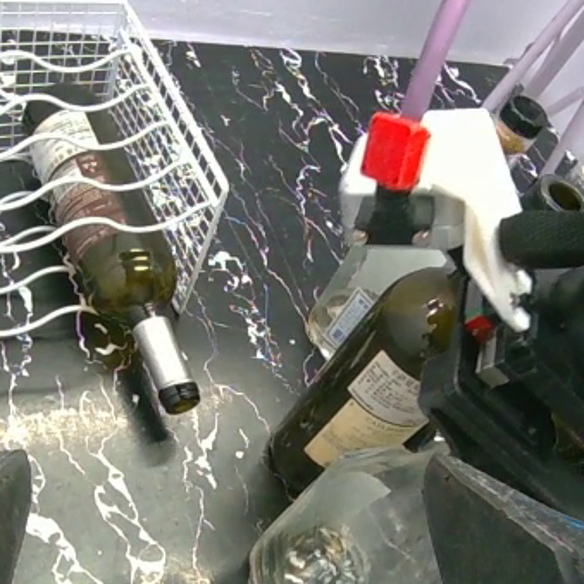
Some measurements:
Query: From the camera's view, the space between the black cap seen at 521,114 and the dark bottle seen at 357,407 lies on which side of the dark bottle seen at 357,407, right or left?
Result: right
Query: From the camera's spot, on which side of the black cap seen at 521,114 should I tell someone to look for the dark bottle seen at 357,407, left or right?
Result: left
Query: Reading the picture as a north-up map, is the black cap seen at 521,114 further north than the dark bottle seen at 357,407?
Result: yes
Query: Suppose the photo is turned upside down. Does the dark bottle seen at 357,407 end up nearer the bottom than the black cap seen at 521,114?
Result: no
